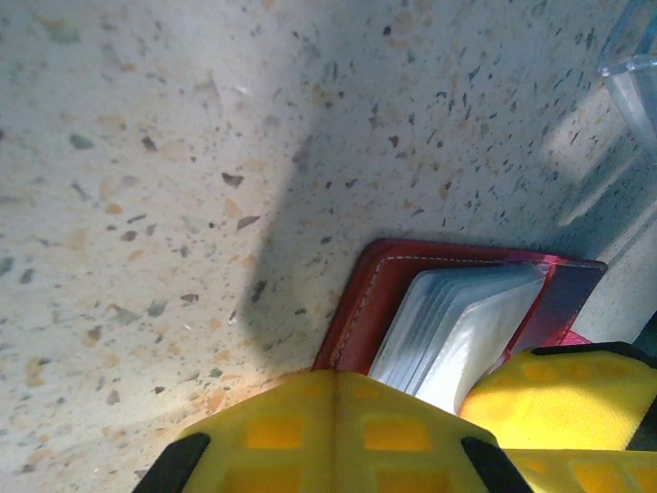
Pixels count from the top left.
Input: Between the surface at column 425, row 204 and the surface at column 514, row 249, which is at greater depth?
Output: surface at column 514, row 249
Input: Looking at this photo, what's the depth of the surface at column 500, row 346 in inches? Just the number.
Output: 5.2
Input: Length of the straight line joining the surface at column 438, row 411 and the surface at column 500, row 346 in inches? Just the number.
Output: 2.9
